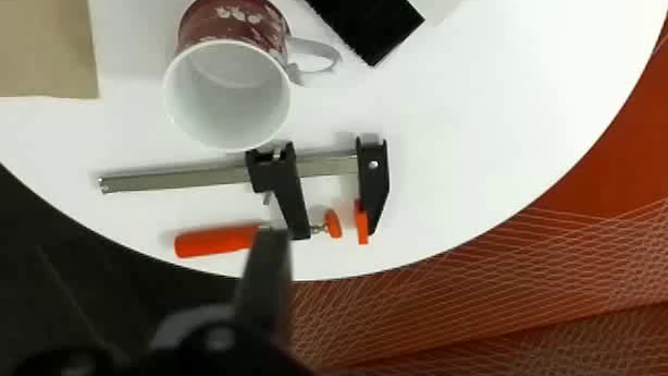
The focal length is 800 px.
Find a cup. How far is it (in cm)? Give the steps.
Position in the image: (230, 75)
Edge pixels: (190, 136), (280, 13)
Size in pixels = √((280 - 190)² + (136 - 13)²) = 152 px
Physical size ≈ 11.9 cm
Distance = focal length · physical size / size in pixels = 800 · 11.9 / 152 = 62.6 cm
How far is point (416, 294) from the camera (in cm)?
119.7
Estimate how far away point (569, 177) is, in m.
1.084
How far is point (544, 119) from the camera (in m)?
0.709
